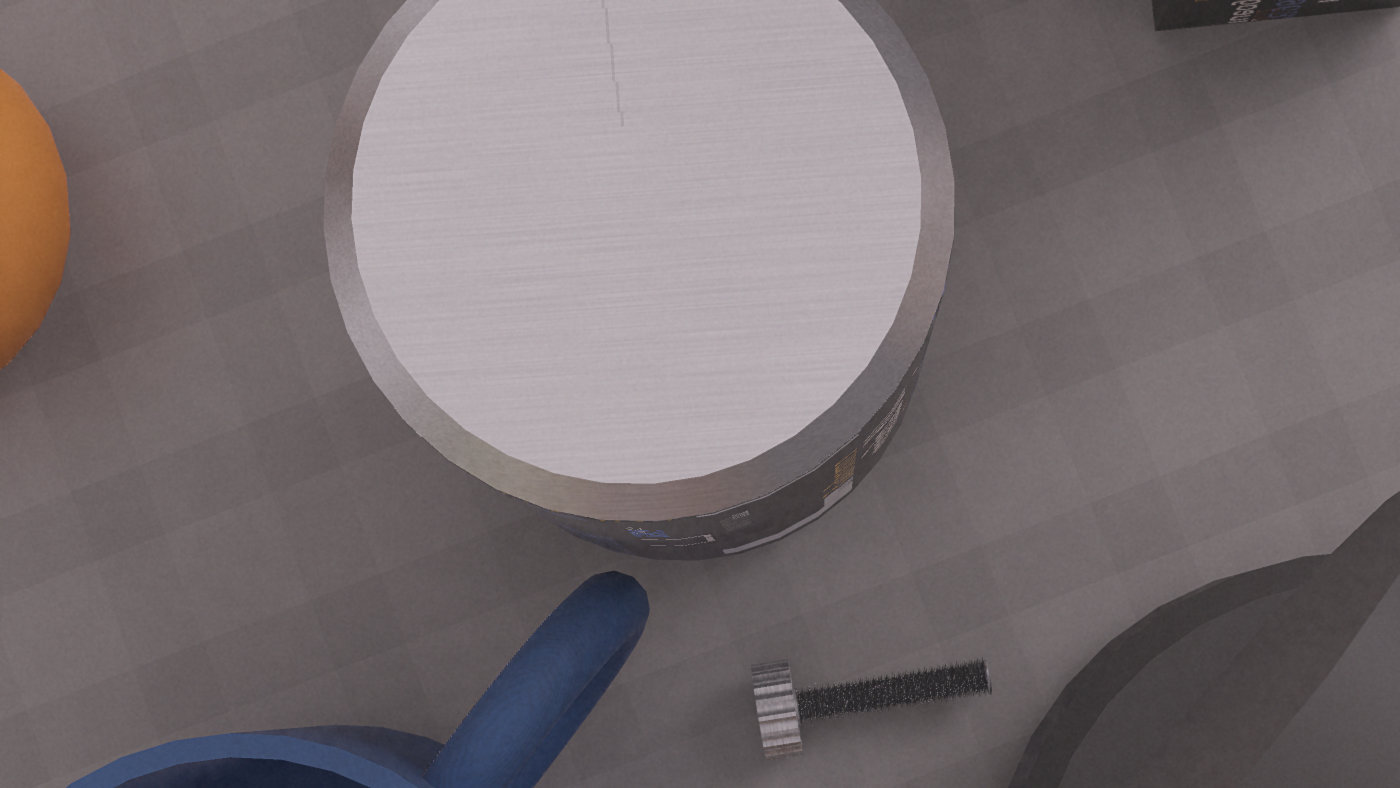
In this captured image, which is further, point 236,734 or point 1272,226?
point 1272,226

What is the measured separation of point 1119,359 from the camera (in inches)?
16.81

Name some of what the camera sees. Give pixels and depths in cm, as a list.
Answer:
- bolt [796, 707]: 41.4 cm

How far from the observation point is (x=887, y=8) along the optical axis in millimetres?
434

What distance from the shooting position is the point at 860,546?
1.397 ft

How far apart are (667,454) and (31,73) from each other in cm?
16.9

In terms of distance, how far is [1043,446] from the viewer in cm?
42.6

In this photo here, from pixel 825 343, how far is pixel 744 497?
0.020 meters

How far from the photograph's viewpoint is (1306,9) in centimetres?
42.6

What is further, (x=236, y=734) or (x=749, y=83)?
(x=236, y=734)

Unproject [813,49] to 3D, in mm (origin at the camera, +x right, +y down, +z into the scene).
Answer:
(13, -40, 322)

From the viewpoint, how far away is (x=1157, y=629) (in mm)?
390

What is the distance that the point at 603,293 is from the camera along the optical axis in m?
0.320

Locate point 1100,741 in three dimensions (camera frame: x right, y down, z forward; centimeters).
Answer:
(5.6, 4.8, 38.6)

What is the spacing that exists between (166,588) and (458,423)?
0.414 ft

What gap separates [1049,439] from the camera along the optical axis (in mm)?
426

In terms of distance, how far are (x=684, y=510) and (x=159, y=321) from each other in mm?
143

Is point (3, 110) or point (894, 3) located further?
point (894, 3)
